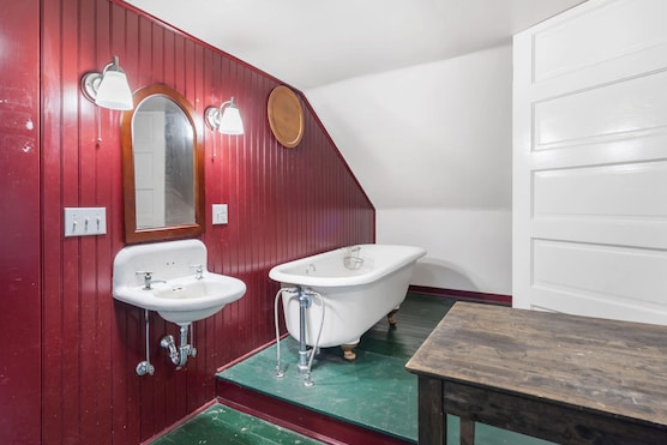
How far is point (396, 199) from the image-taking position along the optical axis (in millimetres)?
3959

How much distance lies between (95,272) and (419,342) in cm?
222

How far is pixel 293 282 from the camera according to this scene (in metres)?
2.05

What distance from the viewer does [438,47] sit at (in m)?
2.12

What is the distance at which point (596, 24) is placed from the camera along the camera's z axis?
5.55 ft

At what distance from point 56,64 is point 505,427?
198 centimetres

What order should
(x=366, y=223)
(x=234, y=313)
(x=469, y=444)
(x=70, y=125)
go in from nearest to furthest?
(x=469, y=444)
(x=70, y=125)
(x=234, y=313)
(x=366, y=223)

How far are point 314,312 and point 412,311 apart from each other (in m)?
1.60

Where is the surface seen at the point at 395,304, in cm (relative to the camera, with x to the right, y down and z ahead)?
(50, 67, 281)

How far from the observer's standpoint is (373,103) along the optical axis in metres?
2.80

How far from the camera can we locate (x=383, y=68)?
2.45 metres

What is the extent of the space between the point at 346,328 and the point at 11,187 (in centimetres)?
181

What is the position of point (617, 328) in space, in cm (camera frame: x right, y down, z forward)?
(99, 37, 124)

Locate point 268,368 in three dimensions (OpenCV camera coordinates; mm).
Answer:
(-426, 936, 2152)

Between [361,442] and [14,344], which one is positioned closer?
[14,344]

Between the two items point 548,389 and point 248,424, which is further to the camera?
point 248,424

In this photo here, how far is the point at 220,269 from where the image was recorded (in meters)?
2.07

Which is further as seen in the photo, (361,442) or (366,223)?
(366,223)

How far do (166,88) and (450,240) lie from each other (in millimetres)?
3240

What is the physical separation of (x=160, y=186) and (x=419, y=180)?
2.56 metres

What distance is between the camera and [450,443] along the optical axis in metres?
1.50

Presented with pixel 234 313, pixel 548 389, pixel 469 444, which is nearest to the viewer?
pixel 548 389

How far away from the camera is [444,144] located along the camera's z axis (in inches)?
117
